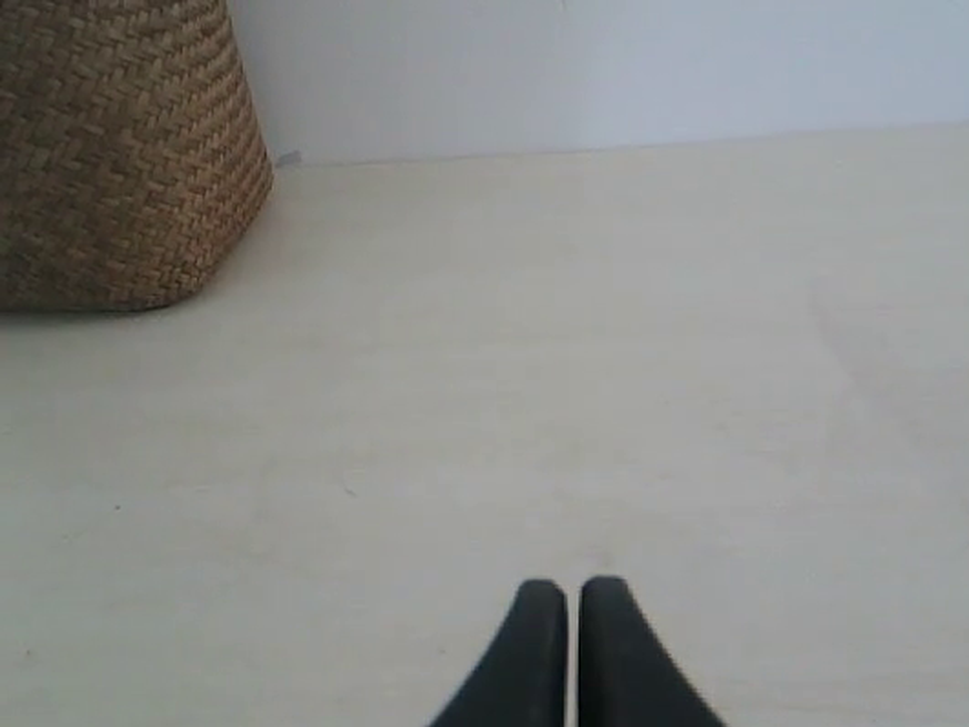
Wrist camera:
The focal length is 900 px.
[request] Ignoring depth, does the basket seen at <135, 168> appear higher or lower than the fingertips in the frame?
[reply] higher
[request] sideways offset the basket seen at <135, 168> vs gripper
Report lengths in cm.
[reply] 21.6 centimetres to the left
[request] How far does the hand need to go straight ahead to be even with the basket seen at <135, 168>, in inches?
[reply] 14.3 inches
